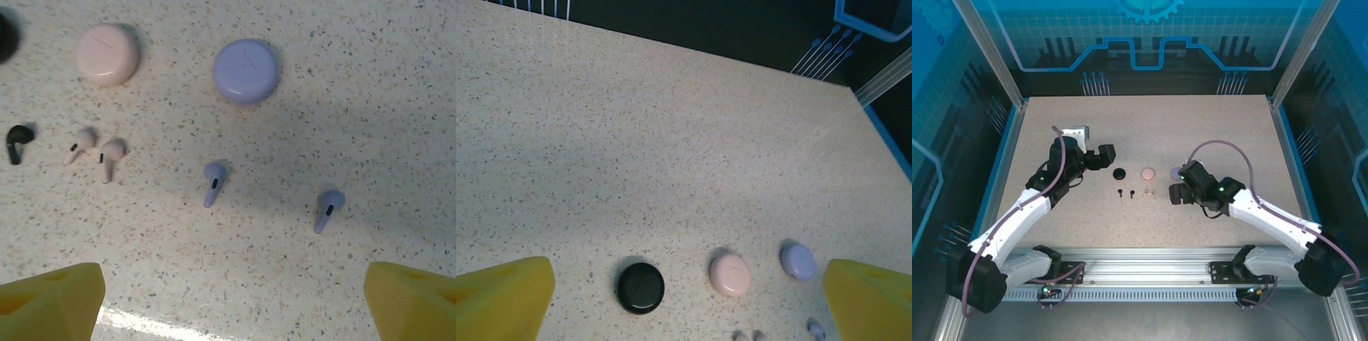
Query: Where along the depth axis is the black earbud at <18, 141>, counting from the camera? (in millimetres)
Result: 222 millimeters.
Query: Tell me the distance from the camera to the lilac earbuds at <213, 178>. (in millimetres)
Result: Somewhere near 205 millimeters.
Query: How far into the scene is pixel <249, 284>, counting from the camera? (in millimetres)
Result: 203 millimeters.
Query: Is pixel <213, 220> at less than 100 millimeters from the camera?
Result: no
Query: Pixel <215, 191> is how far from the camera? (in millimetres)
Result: Somewhere near 204 millimeters.
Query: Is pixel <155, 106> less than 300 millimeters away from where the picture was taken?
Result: yes
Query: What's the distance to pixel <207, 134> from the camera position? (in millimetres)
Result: 219 millimeters or so.
